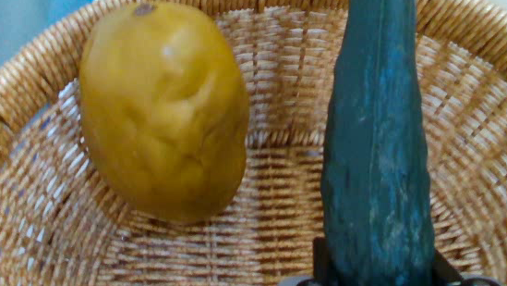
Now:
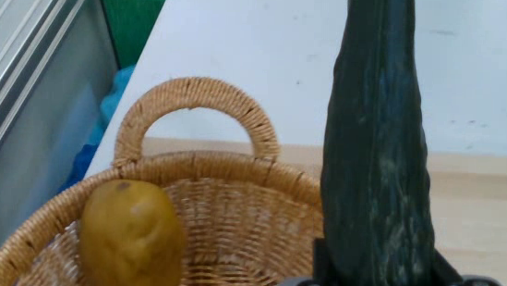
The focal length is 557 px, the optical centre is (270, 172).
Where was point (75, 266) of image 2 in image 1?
[81, 154]
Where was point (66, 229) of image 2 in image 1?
[59, 95]
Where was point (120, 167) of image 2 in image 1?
out of view
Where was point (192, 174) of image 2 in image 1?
out of view
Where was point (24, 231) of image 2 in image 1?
out of view
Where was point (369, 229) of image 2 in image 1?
moved
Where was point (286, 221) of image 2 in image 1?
hidden
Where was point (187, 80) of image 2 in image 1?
out of view
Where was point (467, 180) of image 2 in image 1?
out of view
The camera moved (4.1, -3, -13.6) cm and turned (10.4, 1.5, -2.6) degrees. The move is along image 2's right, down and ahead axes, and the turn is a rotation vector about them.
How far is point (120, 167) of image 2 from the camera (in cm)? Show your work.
In image 1: out of view, so can't triangulate
Depth: about 36.2 cm
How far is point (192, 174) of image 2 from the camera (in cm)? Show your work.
In image 1: out of view, so can't triangulate
Depth: about 38.0 cm
